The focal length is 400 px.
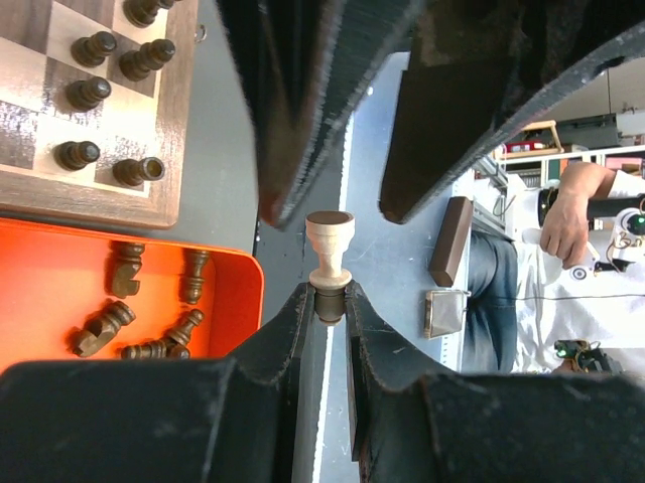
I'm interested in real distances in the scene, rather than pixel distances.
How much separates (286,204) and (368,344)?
0.153 feet

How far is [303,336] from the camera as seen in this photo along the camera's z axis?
0.309ft

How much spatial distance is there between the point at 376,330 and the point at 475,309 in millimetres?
936

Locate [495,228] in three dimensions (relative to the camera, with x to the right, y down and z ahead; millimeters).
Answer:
(396, -31, 927)

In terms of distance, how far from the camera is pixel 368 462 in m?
0.074

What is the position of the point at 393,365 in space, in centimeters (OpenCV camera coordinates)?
(1.2, 2.3, 7.4)

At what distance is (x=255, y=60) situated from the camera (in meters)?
0.110

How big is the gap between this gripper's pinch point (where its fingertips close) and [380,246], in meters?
0.386

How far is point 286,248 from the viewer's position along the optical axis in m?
0.386

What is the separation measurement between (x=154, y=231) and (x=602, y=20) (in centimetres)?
26.8

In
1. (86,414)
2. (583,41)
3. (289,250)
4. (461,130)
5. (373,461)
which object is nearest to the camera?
(86,414)

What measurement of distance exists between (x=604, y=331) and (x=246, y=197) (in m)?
0.952

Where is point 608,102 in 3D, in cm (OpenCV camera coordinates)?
(249.0, -124.4, 345.5)

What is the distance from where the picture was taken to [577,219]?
34.90 inches

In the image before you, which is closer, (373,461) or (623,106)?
(373,461)

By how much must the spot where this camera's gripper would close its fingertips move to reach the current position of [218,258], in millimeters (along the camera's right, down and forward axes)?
(-85, -7, 152)

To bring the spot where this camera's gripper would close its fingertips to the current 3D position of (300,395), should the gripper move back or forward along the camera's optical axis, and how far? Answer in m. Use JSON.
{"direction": "back", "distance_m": 0.066}

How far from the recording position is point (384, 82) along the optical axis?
53.7cm

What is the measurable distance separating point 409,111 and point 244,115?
238 mm

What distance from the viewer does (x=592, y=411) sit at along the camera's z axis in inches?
1.24

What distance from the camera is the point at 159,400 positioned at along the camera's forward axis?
0.107ft

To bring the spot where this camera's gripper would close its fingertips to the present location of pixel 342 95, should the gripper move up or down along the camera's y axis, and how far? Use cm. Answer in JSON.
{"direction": "up", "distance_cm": 5.1}

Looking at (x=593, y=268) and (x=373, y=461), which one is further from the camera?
(x=593, y=268)

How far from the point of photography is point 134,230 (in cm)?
26.2

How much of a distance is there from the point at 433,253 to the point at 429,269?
3.1cm

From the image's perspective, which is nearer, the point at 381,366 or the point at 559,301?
the point at 381,366

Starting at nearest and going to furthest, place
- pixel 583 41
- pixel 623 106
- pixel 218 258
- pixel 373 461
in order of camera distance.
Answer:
pixel 373 461
pixel 583 41
pixel 218 258
pixel 623 106
